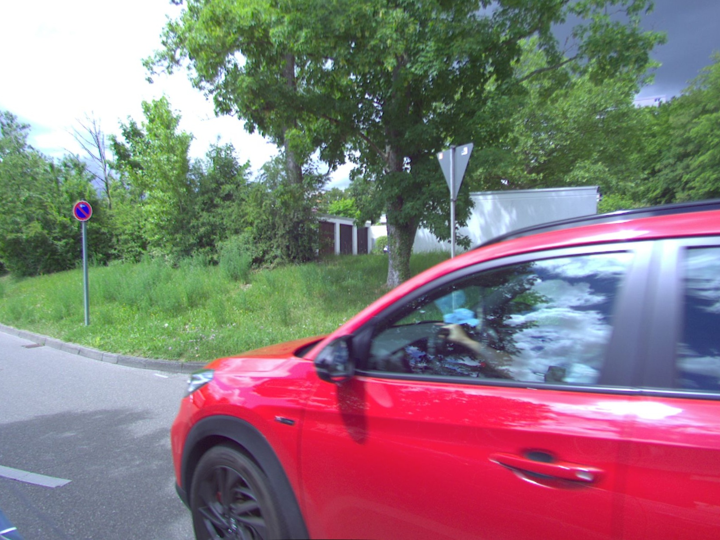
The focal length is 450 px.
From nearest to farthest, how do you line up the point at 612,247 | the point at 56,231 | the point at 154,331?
1. the point at 612,247
2. the point at 154,331
3. the point at 56,231

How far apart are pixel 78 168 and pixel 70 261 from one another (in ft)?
16.7

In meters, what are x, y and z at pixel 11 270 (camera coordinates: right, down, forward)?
(-18.68, 0.02, 22.64)

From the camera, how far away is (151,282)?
11.1m

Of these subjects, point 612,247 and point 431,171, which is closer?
point 612,247

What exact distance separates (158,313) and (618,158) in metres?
28.2

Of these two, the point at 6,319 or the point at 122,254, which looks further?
the point at 122,254

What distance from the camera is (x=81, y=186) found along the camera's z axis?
21.6 metres

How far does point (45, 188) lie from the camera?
25.6 m

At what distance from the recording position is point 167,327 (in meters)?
8.86

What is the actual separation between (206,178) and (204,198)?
3.43 ft

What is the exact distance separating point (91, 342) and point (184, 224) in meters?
8.88

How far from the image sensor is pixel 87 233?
2144 centimetres

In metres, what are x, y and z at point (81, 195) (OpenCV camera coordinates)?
(-14.05, -3.66, 21.57)

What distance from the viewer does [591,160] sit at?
25.2 metres

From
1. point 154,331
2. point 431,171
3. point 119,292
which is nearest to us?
point 154,331

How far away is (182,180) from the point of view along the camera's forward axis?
15826 mm

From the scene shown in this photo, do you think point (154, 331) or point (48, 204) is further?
point (48, 204)

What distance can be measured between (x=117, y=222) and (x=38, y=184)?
3.93 metres

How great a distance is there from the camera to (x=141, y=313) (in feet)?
34.4

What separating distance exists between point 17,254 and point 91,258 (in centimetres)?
415

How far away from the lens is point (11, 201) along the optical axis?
787 inches

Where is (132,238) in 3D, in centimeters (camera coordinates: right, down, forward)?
(-1124, -151, 2127)
